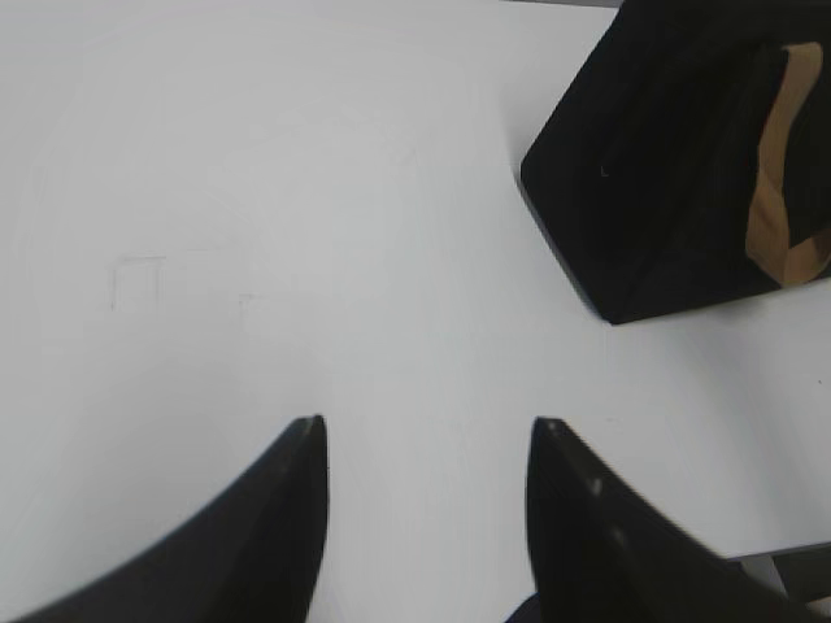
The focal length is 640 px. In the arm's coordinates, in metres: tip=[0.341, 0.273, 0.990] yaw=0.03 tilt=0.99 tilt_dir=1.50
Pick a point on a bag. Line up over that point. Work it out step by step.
Bag: at (675, 170)
Where the gripper would land: below the picture
Error right in the picture ≈ 0.137 m
Error up in the picture ≈ 0.190 m
Picture right, in the arm's axes = (cos(yaw), sin(yaw)) = (cos(0.03), sin(0.03)) = (1.000, 0.030)
Picture up, in the arm's axes = (-sin(yaw), cos(yaw)) = (-0.030, 1.000)
Move = error right · picture right + error up · picture up = 0.137 · (1.000, 0.030) + 0.190 · (-0.030, 1.000) = (0.131, 0.194) m
Goal = tip + move = (0.341, 0.273) + (0.131, 0.194) = (0.472, 0.467) m
Distance to move = √(0.131² + 0.194²) = 0.234 m
Lined up before the move (within 0.02 m)? 0.234 ≥ 0.02, so no
